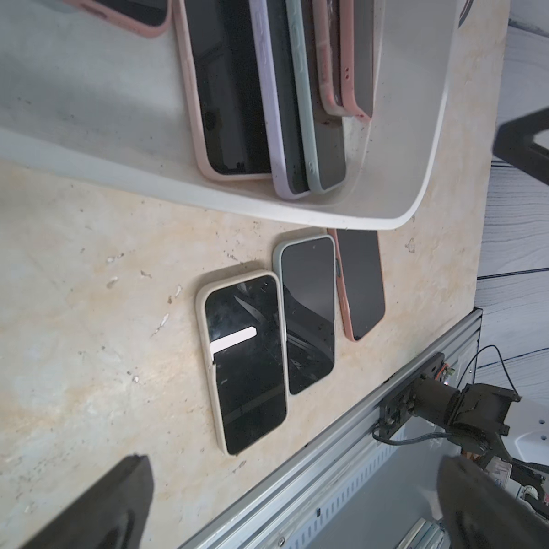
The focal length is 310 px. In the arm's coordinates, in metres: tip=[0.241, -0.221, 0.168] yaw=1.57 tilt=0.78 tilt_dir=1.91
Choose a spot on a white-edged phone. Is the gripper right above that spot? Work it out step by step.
White-edged phone: pixel (239, 311)
Going straight down, the gripper lands at: (129, 330)
Error right in the image ~ 0.081 m
Error up in the image ~ -0.003 m
Image right, in the arm's axes = (cos(yaw), sin(yaw)) = (cos(1.57), sin(1.57)) = (0.001, 1.000)
Image up, in the arm's axes = (-sin(yaw), cos(yaw)) = (-1.000, 0.001)
Move = error right * image right + error up * image up = 0.081 * (0.001, 1.000) + (-0.003) * (-1.000, 0.001) = (0.003, 0.081) m
New position = tip + move = (0.241, -0.221) + (0.003, 0.081) = (0.244, -0.140) m
Length of the move = sqrt(0.003**2 + 0.081**2) = 0.081 m
Lined up (within 0.02 m)? 0.081 >= 0.02, so no
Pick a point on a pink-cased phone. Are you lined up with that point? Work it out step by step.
Pink-cased phone: pixel (126, 19)
Going straight down, the gripper lands at: (129, 330)
Error right in the image ~ 0.009 m
Error up in the image ~ 0.160 m
Image right, in the arm's axes = (cos(yaw), sin(yaw)) = (cos(1.57), sin(1.57)) = (0.001, 1.000)
Image up, in the arm's axes = (-sin(yaw), cos(yaw)) = (-1.000, 0.001)
Move = error right * image right + error up * image up = 0.009 * (0.001, 1.000) + 0.160 * (-1.000, 0.001) = (-0.160, 0.009) m
New position = tip + move = (0.241, -0.221) + (-0.160, 0.009) = (0.081, -0.212) m
Length of the move = sqrt((-0.160)**2 + 0.009**2) = 0.160 m
Lined up (within 0.02 m)? 0.160 >= 0.02, so no
